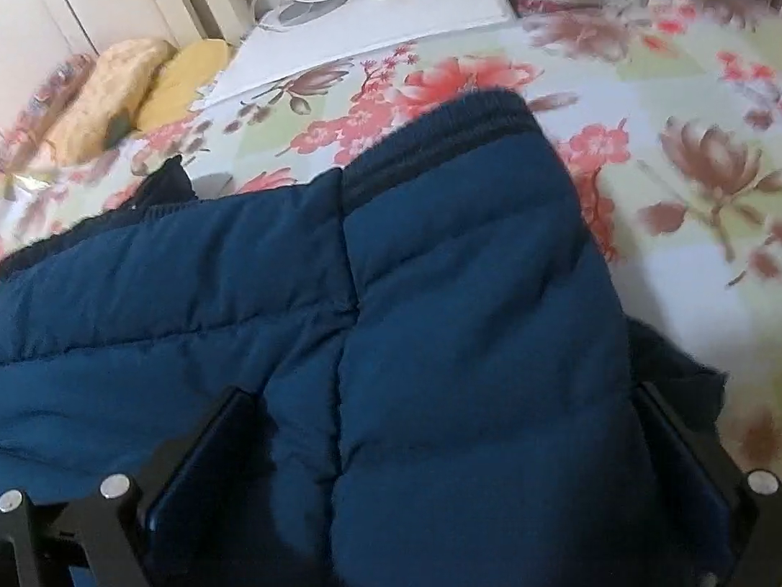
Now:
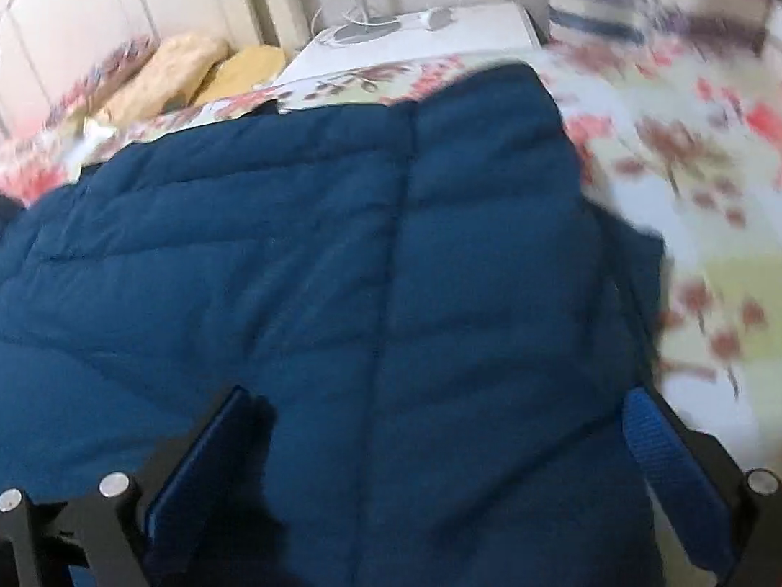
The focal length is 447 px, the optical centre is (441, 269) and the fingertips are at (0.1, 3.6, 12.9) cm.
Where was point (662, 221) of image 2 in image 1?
[717, 312]
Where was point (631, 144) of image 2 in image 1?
[659, 172]
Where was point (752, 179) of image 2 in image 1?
out of view
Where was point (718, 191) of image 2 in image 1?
[777, 241]
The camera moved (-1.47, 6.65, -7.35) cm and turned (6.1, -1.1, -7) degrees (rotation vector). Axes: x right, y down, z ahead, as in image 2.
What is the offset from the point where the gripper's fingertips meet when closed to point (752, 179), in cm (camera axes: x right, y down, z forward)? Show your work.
Match in image 1: out of view, so can't triangulate
Depth by eye ≈ 22.1 cm
Right of the camera ≈ 19.0 cm
Down from the camera ≈ -5.5 cm
From the fingertips = (right, down, depth) - fingertips = (19.0, -5.5, 22.1) - (0.1, 3.6, 12.9) = (18.9, -9.1, 9.2) cm
If I closed now, would that point be between the fingertips? no
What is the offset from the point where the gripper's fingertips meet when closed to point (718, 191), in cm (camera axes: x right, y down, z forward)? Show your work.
Match in image 1: (777, 241)
Lens distortion: too large to triangulate
Depth by eye ≈ 21.9 cm
Right of the camera ≈ 16.0 cm
Down from the camera ≈ -4.5 cm
From the fingertips = (right, down, depth) - fingertips = (16.0, -4.5, 21.9) - (0.1, 3.6, 12.9) = (15.9, -8.1, 9.0) cm
If I closed now, would that point be between the fingertips? no
